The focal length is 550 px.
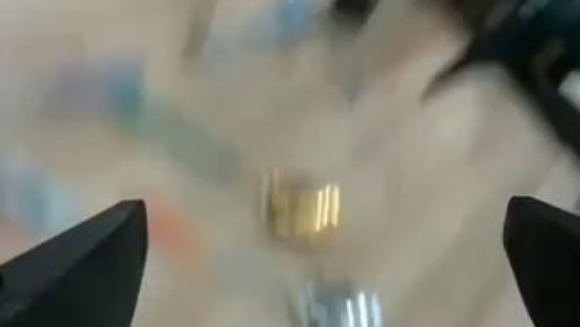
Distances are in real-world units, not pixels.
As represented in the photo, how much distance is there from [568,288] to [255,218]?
34.6cm

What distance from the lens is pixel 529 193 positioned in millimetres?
617

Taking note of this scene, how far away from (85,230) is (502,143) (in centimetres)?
61.0

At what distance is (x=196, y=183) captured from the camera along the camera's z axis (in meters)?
0.414

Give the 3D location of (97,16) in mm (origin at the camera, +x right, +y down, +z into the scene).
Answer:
(-156, -120, 436)

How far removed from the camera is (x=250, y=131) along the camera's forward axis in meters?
0.461

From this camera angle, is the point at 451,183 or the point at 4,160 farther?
the point at 451,183

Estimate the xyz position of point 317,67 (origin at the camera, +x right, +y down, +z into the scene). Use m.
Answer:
(0.026, -0.095, 0.537)

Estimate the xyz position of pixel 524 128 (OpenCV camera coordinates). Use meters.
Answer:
(0.283, -0.043, 0.669)

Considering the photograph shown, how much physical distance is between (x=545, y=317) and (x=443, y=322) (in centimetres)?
40.1

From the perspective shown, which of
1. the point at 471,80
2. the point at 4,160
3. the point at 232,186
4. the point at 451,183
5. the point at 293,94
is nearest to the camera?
the point at 4,160

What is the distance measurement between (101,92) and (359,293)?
0.253m

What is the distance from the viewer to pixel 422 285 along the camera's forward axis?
0.480 m

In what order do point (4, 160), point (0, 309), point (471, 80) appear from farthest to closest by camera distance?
1. point (471, 80)
2. point (4, 160)
3. point (0, 309)

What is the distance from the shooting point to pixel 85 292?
0.082 meters

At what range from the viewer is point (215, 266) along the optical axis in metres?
0.392

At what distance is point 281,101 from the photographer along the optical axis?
49.4 cm

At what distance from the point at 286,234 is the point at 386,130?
0.571 ft

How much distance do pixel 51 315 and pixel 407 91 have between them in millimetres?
548

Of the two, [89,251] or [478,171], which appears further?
[478,171]

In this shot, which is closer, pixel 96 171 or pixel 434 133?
pixel 96 171

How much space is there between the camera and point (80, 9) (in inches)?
16.96

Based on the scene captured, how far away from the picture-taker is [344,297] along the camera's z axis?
43.5cm
